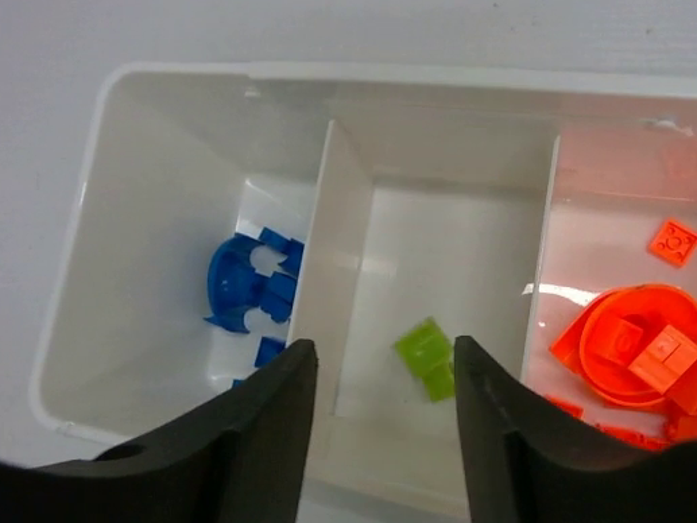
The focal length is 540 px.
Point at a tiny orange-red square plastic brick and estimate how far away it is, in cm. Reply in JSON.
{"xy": [674, 243], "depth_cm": 23.2}
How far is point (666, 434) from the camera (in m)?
0.216
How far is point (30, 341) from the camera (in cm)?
31.1
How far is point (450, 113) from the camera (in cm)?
18.9
